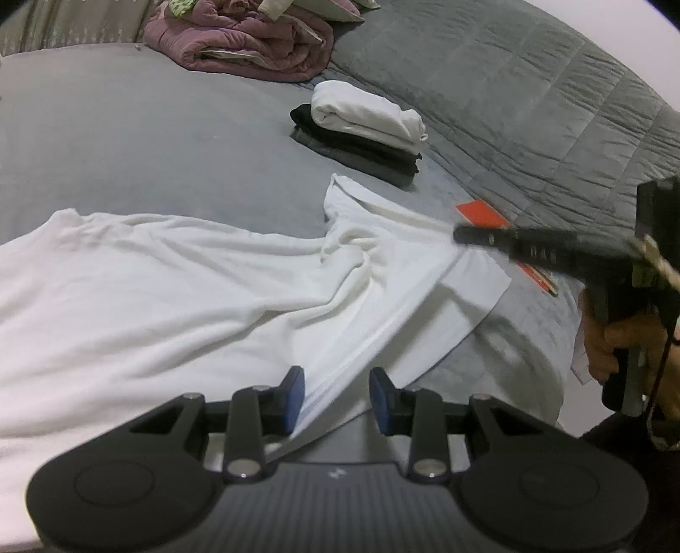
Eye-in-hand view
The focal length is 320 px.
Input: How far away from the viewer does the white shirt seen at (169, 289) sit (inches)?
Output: 6.1 inches
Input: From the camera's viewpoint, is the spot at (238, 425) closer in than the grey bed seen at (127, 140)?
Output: yes
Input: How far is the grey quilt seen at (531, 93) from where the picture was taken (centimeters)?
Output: 58.9 centimeters
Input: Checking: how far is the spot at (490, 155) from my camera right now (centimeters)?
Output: 66.5 centimeters
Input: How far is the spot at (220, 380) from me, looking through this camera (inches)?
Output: 5.2 inches
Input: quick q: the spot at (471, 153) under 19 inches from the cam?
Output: no
